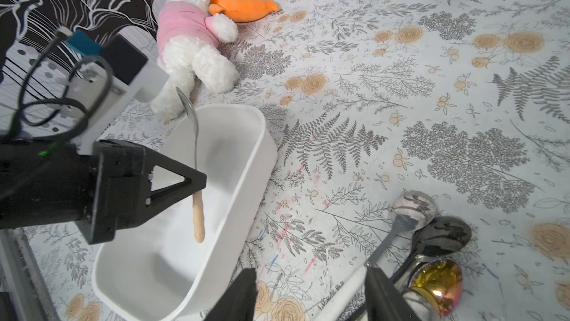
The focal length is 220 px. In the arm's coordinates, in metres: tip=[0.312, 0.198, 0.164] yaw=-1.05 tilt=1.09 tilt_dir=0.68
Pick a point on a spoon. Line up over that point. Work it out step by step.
Spoon: pixel (443, 237)
Spot straight below the gripper: (357, 301)
Offset right in the picture ~ 0.086 m
Offset up in the picture ~ 0.045 m
Picture right, in the arm's axes = (cos(yaw), sin(yaw)) = (cos(-1.05), sin(-1.05)) = (0.498, -0.867)
Picture up, in the arm's axes = (-sin(yaw), cos(yaw)) = (0.867, 0.498)
Move = offset right * picture right + offset up * picture up = 0.086 * (0.498, -0.867) + 0.045 * (0.867, 0.498) = (0.082, -0.052) m
Target = tip + move = (0.312, 0.198) + (0.082, -0.052) = (0.394, 0.146) m
Length of the move = sqrt(0.082**2 + (-0.052)**2) = 0.097 m
Lined up before moving (within 0.02 m)? 0.097 >= 0.02, so no
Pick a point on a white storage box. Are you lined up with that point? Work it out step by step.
White storage box: pixel (161, 276)
Spot straight below the gripper: (357, 301)
Offset right in the picture ~ -0.248 m
Offset up in the picture ~ 0.027 m
Picture right, in the arm's axes = (cos(yaw), sin(yaw)) = (cos(-1.05), sin(-1.05)) = (0.498, -0.867)
Picture up, in the arm's axes = (-sin(yaw), cos(yaw)) = (0.867, 0.498)
Move = offset right * picture right + offset up * picture up = -0.248 * (0.498, -0.867) + 0.027 * (0.867, 0.498) = (-0.100, 0.228) m
Target = tip + move = (0.312, 0.198) + (-0.100, 0.228) = (0.212, 0.426) m
Length of the move = sqrt((-0.100)**2 + 0.228**2) = 0.249 m
Lined up (within 0.02 m)? 0.249 >= 0.02, so no
